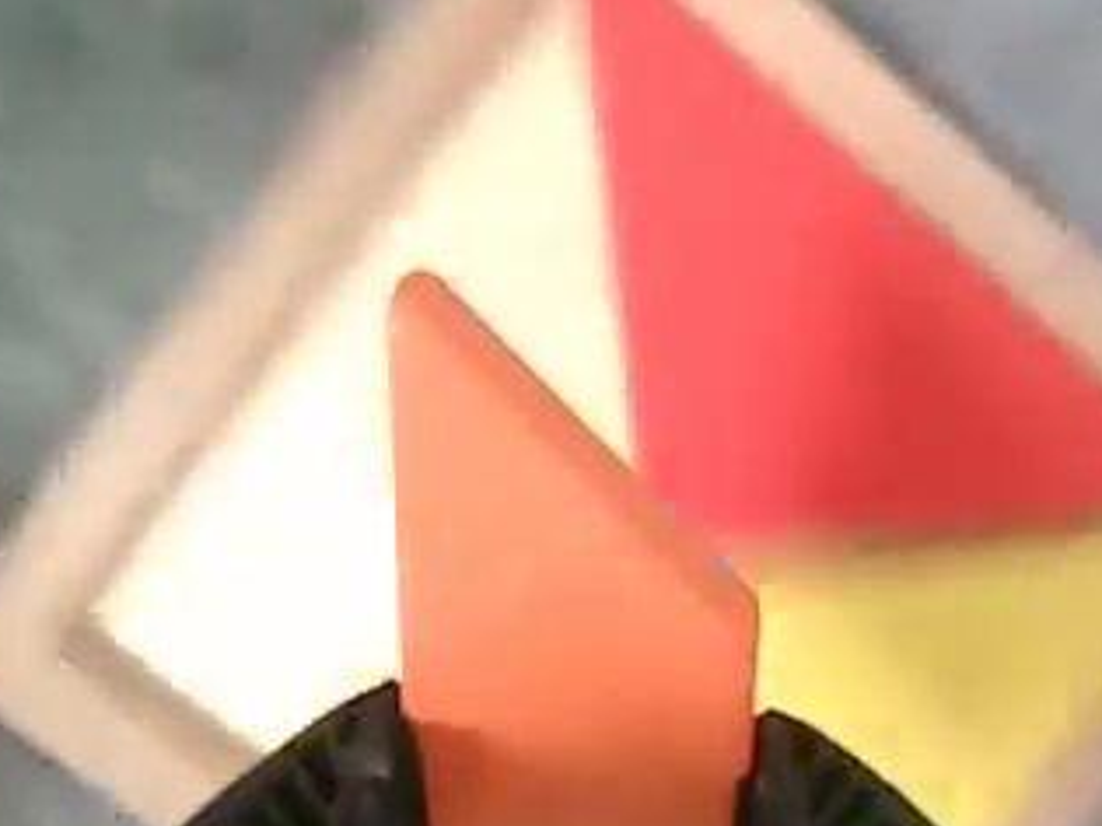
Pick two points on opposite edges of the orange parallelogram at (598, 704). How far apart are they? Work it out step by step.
Real span ≈ 2.8 cm
Edge pixels: (399, 696), (752, 711)
Span in pixels = sqrt((752 - 399)^2 + (711 - 696)^2) = 353 px
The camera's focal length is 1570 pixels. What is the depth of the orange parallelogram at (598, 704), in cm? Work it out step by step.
Depth = focal length * real span / span in pixels = 1570 * 2.8 / 353 = 12.5 cm
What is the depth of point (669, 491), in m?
0.182
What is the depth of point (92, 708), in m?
0.187
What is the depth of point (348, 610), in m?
0.193
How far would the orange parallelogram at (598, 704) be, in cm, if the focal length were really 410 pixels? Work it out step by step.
Depth = focal length * real span / span in pixels = 410 * 2.8 / 353 = 3.3 cm
